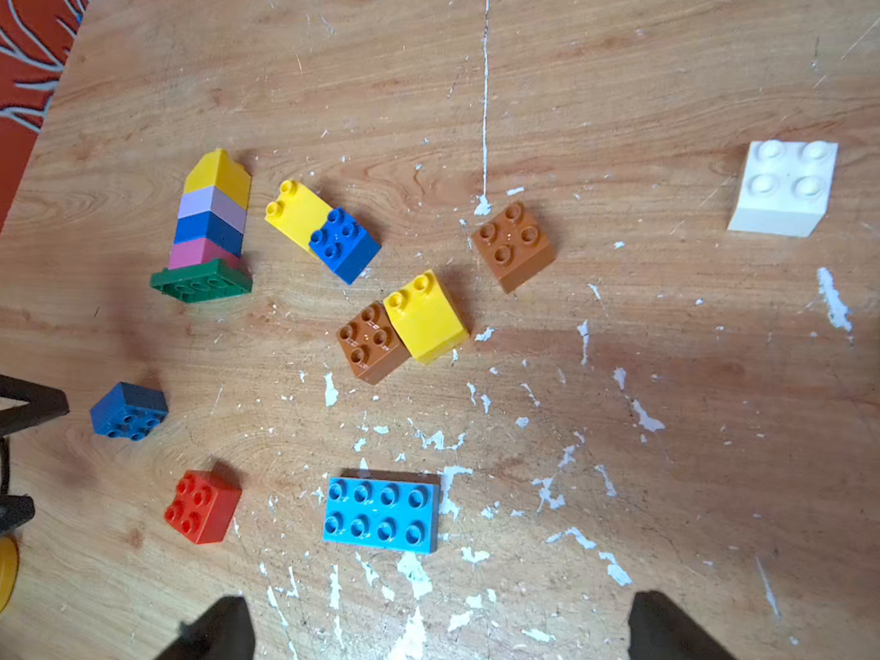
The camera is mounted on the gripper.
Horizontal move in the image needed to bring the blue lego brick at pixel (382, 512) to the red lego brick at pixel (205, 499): left.
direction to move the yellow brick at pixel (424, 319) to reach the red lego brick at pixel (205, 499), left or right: left
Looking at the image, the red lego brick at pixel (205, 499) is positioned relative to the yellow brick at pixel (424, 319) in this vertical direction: down.
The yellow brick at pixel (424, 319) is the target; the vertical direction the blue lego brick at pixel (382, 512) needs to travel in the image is up.
